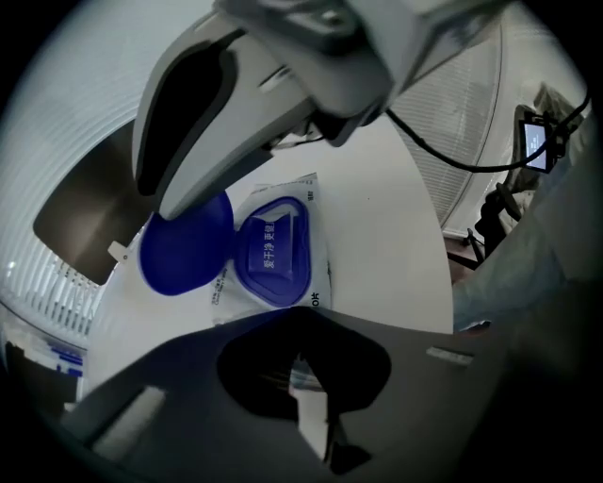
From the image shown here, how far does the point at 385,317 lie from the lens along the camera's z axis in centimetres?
9.7

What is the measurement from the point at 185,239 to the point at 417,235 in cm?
21.0

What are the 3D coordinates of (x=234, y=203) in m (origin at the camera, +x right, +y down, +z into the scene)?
(-0.115, -0.061, 0.223)

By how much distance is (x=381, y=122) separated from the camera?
37.1cm

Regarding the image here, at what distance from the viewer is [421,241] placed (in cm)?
12.5

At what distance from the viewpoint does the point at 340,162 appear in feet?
0.769

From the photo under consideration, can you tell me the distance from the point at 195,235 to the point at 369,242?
6.06 inches

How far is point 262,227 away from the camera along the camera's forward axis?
137 mm

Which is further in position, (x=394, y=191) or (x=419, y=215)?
(x=394, y=191)

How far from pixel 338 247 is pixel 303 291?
57 millimetres

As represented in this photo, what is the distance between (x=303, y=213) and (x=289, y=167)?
161 millimetres

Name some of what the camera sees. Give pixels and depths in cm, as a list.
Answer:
- white table (396, 226): 14.0 cm
- wet wipes pack (283, 203): 15.4 cm

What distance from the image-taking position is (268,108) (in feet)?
0.130

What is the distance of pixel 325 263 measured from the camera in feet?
0.414

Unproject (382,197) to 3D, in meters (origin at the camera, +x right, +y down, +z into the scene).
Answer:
(0.105, -0.054, 0.168)

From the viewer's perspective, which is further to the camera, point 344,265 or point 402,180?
point 402,180

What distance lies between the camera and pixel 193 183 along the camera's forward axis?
0.169 ft

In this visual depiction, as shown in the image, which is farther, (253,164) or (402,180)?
(402,180)
